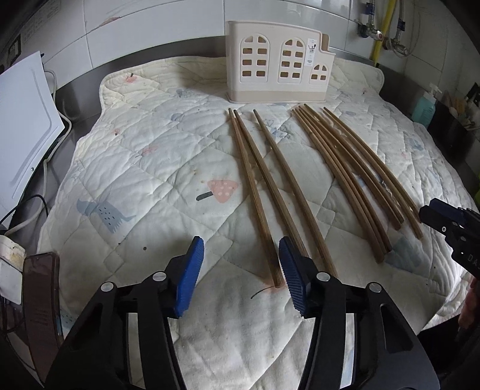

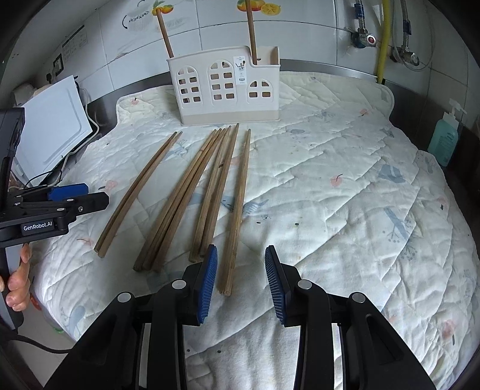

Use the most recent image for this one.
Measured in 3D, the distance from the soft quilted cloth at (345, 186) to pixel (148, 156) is 27.5cm.
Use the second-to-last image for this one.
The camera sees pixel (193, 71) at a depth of 32.3cm.
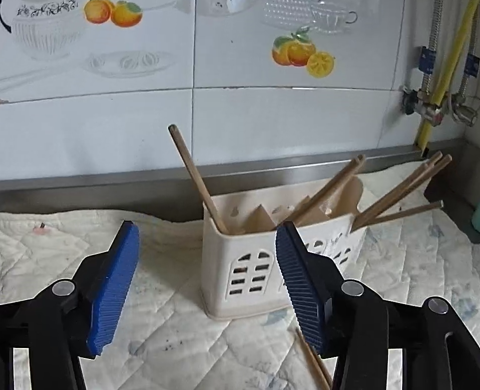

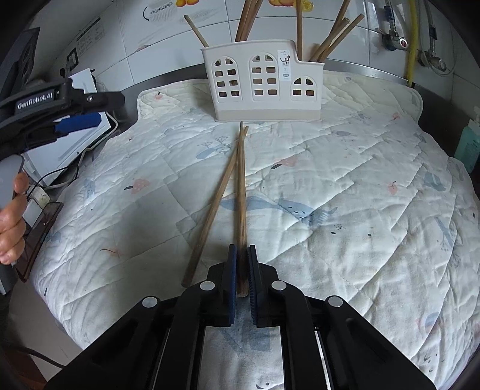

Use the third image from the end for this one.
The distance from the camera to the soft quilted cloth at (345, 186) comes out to 17.7cm.
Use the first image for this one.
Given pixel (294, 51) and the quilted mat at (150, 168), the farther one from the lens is pixel (294, 51).
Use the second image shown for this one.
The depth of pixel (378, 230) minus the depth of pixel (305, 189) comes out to -4.6cm.
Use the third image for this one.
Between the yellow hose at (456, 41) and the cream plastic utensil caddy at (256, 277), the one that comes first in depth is the cream plastic utensil caddy.
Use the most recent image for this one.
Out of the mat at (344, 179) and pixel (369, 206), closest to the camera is pixel (369, 206).
